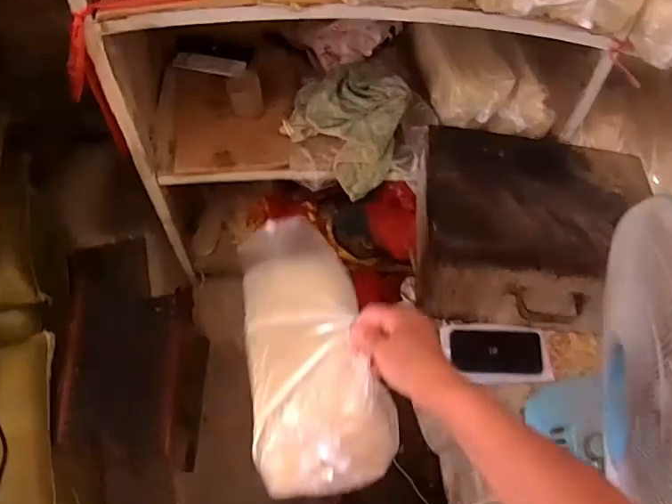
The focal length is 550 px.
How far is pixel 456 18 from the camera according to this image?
0.710m

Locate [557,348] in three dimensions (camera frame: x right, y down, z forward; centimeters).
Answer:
(39.1, 15.4, 89.6)

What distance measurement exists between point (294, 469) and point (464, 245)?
390 mm

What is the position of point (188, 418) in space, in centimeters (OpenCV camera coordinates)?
(-33.4, 37.4, 117.3)

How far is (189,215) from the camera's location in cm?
140.5

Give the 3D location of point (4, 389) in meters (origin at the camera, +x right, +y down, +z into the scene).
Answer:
(-0.604, 0.232, 0.847)

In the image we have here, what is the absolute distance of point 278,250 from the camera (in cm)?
66.5

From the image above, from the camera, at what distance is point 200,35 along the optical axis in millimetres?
1186

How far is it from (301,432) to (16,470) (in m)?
0.669

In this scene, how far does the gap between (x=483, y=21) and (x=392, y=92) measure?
0.356m

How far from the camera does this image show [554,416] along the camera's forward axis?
802 mm

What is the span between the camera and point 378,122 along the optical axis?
1.024 metres

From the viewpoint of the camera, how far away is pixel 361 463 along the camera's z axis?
0.507 meters

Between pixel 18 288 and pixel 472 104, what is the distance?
94.0 centimetres

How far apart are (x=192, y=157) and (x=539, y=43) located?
0.709 m

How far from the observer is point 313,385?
48.6 centimetres

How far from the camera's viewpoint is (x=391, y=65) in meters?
1.109
